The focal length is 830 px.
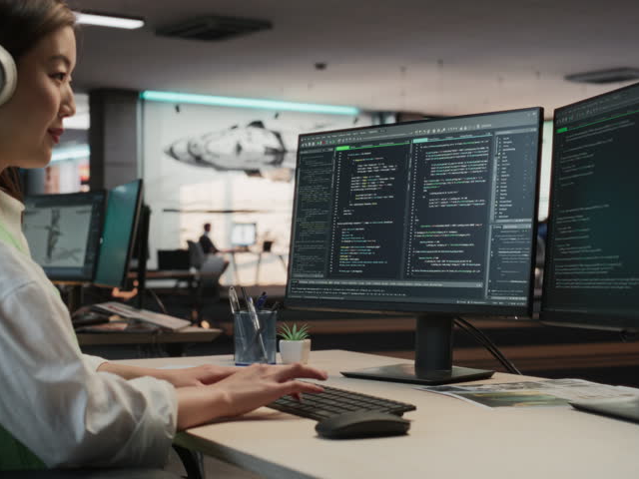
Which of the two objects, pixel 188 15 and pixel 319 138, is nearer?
pixel 319 138

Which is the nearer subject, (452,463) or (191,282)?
(452,463)

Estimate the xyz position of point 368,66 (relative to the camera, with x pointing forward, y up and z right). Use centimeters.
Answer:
(1121, 232, 66)

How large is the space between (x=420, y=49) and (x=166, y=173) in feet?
17.2

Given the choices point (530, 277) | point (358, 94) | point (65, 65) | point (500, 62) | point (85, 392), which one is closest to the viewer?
point (85, 392)

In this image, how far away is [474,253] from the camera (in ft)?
5.39

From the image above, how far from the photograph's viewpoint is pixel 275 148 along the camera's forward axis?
14.6m

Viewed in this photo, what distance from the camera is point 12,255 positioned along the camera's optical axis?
96cm

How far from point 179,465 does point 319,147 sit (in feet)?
5.61

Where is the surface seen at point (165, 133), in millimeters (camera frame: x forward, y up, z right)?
(13484, 1737, -2518)

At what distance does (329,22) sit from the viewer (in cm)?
885

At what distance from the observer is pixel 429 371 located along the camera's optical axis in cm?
173

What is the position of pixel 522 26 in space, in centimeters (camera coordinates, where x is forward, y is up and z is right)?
(917, 232, 220)

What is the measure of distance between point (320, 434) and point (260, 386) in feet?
0.51

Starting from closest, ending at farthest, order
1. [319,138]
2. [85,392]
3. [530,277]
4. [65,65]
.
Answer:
[85,392] → [65,65] → [530,277] → [319,138]

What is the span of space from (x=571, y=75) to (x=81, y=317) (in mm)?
10308

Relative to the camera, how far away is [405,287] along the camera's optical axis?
1730 millimetres

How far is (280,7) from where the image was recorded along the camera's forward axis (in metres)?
8.22

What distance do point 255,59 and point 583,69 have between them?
15.0ft

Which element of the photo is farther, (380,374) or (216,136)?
(216,136)

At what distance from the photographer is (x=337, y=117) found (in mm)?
15028

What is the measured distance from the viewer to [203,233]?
558 inches

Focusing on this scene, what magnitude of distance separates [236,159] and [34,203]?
10612 millimetres
